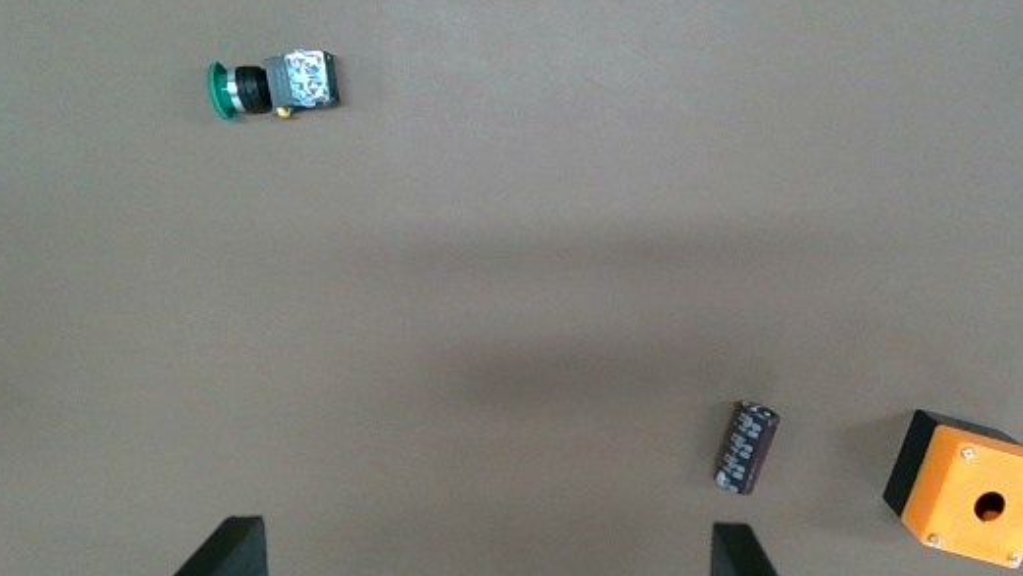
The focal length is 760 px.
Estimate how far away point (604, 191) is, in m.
0.532
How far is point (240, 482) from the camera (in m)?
0.574
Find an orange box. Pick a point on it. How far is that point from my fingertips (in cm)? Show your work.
Where the fingertips would meet: at (495, 541), depth ≈ 16.4 cm
Orange box: at (971, 492), depth ≈ 50.5 cm
Forward = object depth - fingertip depth = 50.5 - 16.4 = 34.1 cm
Right of the fingertips ≈ 29.6 cm
Down from the fingertips ≈ 9.3 cm
Straight-line distance = √(forward² + right² + down²) = √(34.1² + 29.6² + 9.3²) = 46.1 cm
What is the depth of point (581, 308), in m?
0.547
